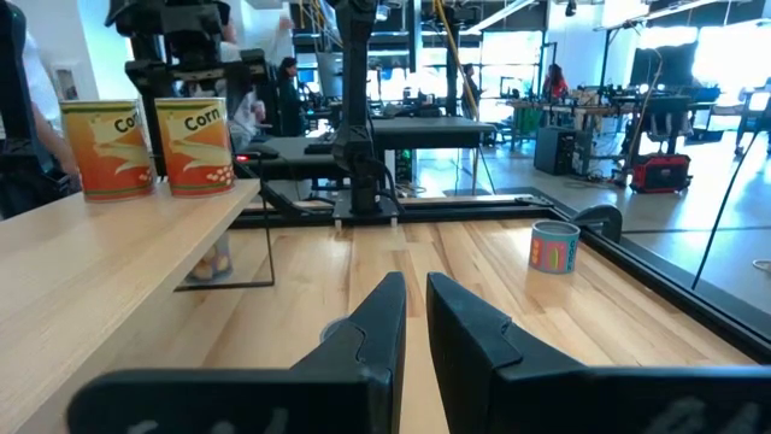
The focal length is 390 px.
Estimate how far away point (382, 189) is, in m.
0.817
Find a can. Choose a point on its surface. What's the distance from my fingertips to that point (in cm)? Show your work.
Where the fingertips would meet: pixel (423, 284), depth ≈ 10.9 cm
Can: pixel (103, 124), depth ≈ 37.1 cm
Ahead = object depth - fingertip depth = 37.1 - 10.9 = 26.2 cm
Right of the fingertips ≈ -28.2 cm
Down from the fingertips ≈ -10.8 cm
Straight-line distance = sqrt(ahead^2 + right^2 + down^2) = sqrt(26.2^2 + (-28.2)^2 + (-10.8)^2) = 40.0 cm
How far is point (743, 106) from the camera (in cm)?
405.0
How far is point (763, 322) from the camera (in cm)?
38.8
